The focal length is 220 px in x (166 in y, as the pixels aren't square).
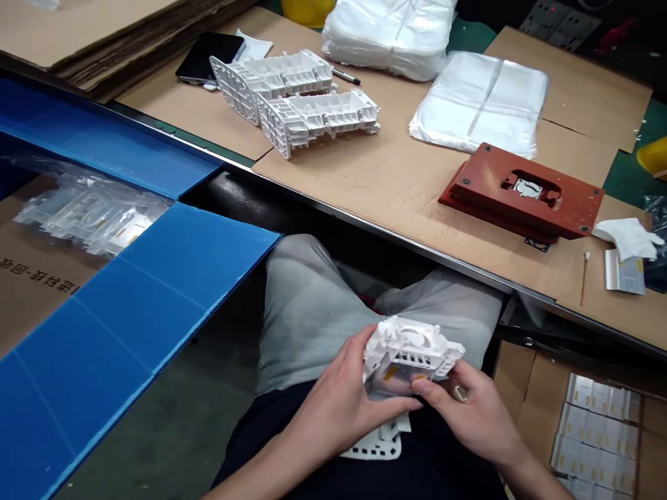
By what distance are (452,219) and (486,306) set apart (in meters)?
0.241

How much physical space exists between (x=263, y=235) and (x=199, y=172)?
24.2 cm

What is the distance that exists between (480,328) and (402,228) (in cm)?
29.5

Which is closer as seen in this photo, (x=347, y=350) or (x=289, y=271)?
(x=347, y=350)

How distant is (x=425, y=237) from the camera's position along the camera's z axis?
0.327 m

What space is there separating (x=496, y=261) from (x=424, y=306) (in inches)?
7.89

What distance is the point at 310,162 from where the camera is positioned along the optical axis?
0.373 metres

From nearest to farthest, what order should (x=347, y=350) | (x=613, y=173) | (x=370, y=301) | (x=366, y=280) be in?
(x=347, y=350) → (x=613, y=173) → (x=370, y=301) → (x=366, y=280)

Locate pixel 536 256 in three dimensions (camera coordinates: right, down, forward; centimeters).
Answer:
(32.4, 1.4, 30.8)

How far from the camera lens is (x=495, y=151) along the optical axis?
0.292m

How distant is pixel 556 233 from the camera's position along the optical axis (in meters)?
0.274

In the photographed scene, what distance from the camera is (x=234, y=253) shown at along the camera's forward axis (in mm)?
295

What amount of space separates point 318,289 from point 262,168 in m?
0.291

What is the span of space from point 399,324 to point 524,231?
0.900ft

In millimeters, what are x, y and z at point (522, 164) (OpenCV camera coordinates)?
(278, -169, 285)

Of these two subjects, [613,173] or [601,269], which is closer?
[601,269]

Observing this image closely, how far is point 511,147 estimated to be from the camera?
1.148ft

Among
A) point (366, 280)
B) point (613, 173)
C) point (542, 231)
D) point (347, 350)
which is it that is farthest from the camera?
point (366, 280)

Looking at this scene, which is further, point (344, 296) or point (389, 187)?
point (344, 296)

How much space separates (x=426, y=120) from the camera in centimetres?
36.6

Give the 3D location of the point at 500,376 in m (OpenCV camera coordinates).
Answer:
(0.374, 0.382, 0.448)

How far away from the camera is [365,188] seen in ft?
1.165

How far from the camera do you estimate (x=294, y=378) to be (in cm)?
35.3
